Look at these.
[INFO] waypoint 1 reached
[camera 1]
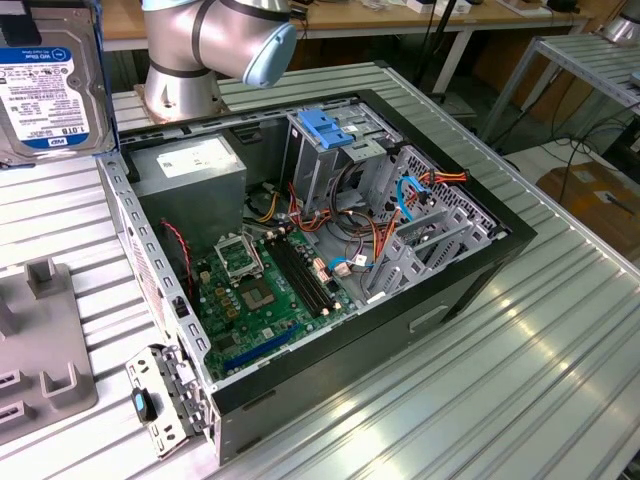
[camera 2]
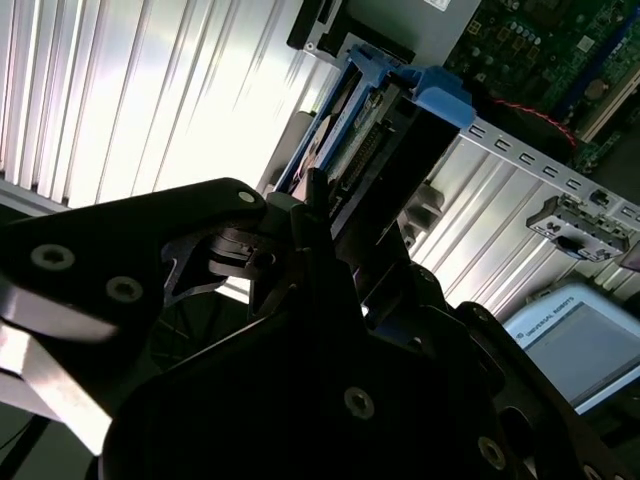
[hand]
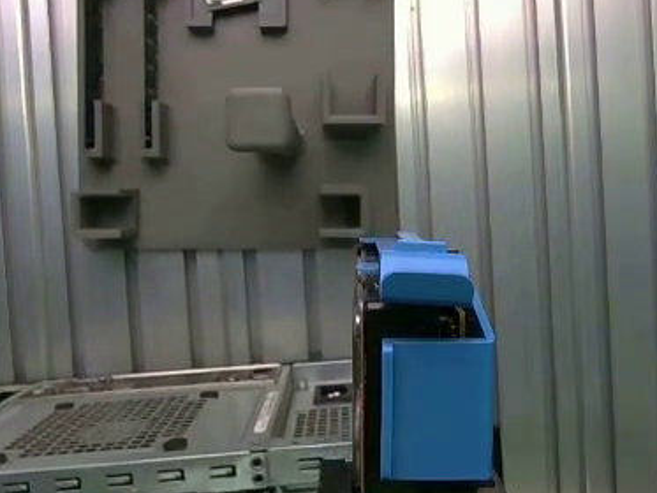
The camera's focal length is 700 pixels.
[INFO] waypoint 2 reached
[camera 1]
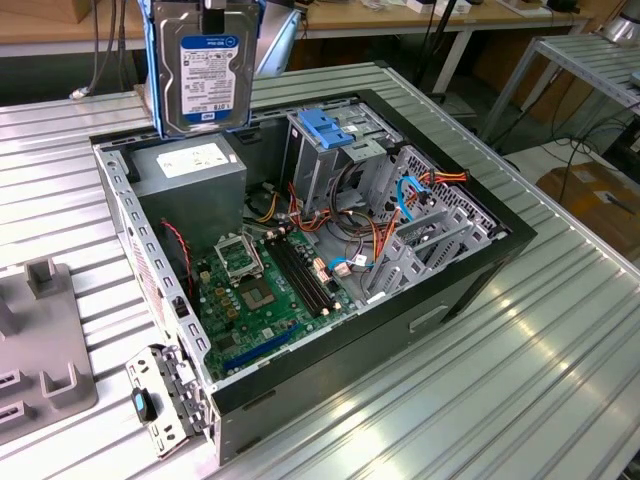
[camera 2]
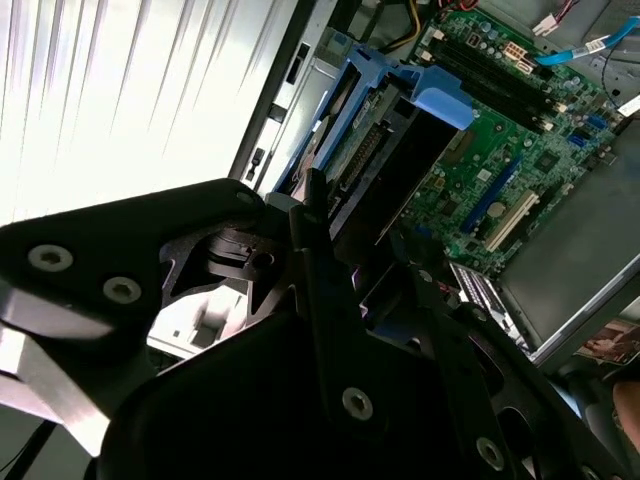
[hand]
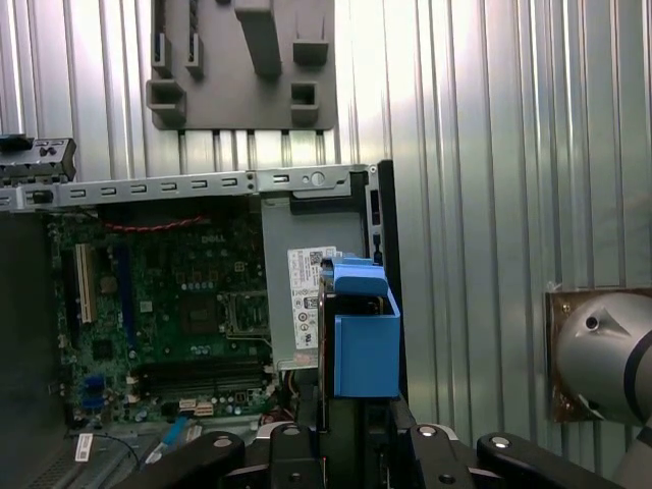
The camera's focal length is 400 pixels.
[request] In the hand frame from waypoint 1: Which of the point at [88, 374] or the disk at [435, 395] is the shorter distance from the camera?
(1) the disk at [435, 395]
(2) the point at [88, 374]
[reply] 1
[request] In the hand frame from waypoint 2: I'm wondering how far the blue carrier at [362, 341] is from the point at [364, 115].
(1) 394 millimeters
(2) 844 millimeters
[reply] 1
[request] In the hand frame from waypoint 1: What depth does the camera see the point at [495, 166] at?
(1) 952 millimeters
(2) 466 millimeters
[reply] 2
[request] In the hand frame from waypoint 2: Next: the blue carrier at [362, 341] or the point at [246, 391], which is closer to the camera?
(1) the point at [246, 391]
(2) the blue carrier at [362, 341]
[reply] 2
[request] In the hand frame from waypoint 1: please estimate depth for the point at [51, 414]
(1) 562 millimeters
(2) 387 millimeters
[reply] 2
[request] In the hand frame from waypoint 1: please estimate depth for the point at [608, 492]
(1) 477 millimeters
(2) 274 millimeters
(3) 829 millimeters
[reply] 1
